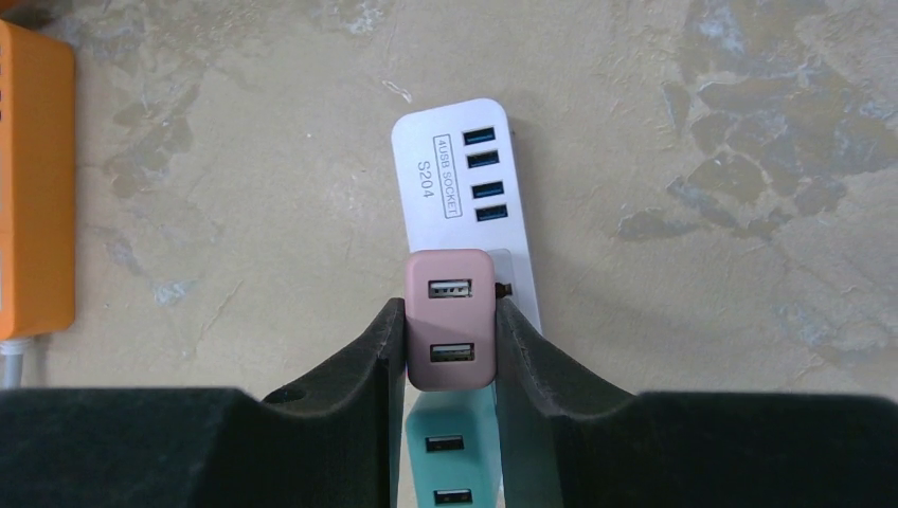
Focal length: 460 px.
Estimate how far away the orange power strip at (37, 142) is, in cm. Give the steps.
True span ≈ 15.2 cm
Edge pixels: (37, 34), (37, 333)
Apparent span = 333 - 34 = 299 px
Depth = focal length × true span / apparent span = 460 × 15.2 / 299 = 23.4 cm
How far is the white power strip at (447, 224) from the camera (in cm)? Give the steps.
True span ≈ 4.8 cm
Edge pixels: (406, 231), (522, 212)
Apparent span = √((522 - 406)² + (231 - 212)²) = 118 px
Depth = focal length × true span / apparent span = 460 × 4.8 / 118 = 18.7 cm
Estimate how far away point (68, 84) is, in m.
0.243
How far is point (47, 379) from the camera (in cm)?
26.3
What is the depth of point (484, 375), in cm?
13.1
